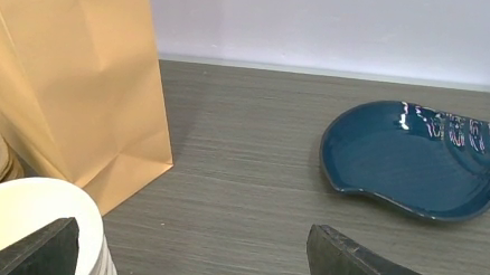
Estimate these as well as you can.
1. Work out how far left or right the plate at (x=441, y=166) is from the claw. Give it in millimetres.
247 millimeters right.
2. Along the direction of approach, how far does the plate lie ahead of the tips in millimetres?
214 millimeters.
